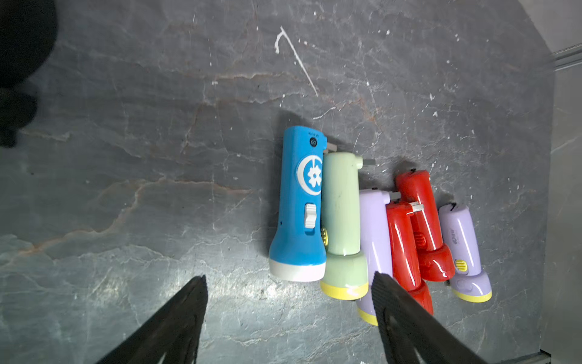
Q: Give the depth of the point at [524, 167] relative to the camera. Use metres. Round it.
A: The camera is separated from the point at [524, 167] by 0.45 m.
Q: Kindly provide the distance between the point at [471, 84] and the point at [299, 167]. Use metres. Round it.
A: In the real scene, the point at [471, 84] and the point at [299, 167] are separated by 0.38 m, point to point.
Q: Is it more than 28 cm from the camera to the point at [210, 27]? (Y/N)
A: N
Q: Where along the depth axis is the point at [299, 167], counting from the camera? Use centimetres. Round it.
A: The point at [299, 167] has a depth from the camera of 17 cm.
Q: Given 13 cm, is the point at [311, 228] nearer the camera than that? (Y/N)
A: N
